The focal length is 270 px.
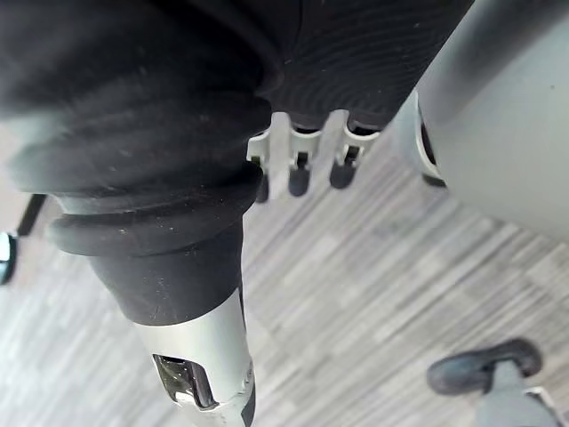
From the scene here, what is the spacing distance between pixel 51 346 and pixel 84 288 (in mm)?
286

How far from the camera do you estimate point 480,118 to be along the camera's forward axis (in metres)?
0.147

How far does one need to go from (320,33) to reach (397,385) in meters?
0.583

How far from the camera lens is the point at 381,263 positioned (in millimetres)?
502

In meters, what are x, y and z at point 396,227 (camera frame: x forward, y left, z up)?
(0.492, -0.220, -0.007)

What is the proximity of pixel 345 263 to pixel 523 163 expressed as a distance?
0.407 metres

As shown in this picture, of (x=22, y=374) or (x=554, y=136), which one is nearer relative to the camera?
(x=554, y=136)

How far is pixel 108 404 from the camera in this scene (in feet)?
2.662

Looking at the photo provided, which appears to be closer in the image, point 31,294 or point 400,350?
point 400,350

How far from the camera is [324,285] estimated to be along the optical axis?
0.544 meters

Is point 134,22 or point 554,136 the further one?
point 554,136

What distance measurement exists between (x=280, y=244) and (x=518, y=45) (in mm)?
490

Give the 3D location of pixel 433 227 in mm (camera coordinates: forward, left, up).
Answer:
(469, -273, -7)

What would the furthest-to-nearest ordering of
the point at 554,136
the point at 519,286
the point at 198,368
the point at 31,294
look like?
1. the point at 31,294
2. the point at 519,286
3. the point at 554,136
4. the point at 198,368

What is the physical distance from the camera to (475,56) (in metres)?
0.139

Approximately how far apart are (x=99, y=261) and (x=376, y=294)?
516mm

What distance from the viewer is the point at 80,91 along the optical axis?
0.042 meters

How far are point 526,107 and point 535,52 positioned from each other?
0.023 metres

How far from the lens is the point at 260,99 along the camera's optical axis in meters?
0.062

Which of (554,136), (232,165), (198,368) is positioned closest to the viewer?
(232,165)

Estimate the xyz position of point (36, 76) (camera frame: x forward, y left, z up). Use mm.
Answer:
(43, 39, 24)

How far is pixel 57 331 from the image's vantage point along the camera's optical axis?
0.895 metres

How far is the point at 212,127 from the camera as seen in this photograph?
51mm
